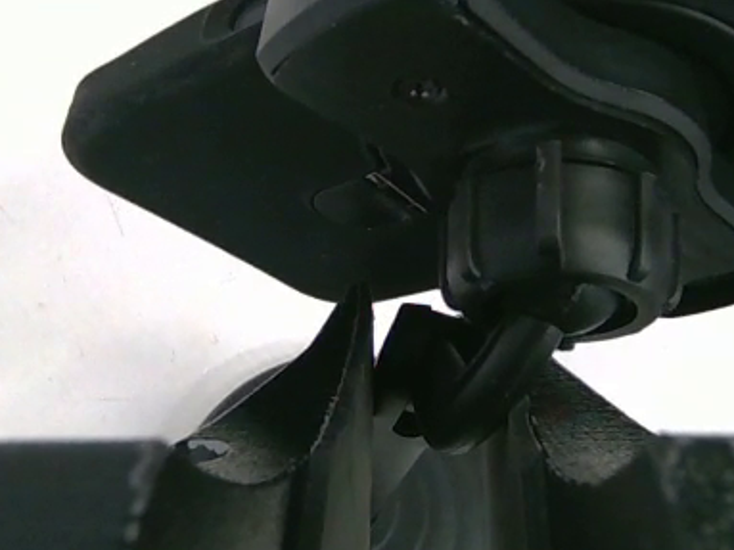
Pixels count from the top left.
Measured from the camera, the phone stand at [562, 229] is 8.6 centimetres away.
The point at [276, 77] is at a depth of 8.2 centimetres.
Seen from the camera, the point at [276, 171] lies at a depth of 11.5 centimetres.
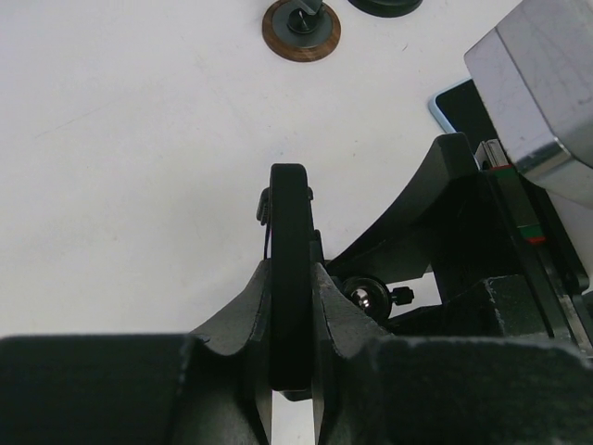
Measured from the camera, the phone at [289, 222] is 11.7 centimetres away.
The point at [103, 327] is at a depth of 32.5 centimetres.
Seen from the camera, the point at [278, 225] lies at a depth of 11.7 centimetres.
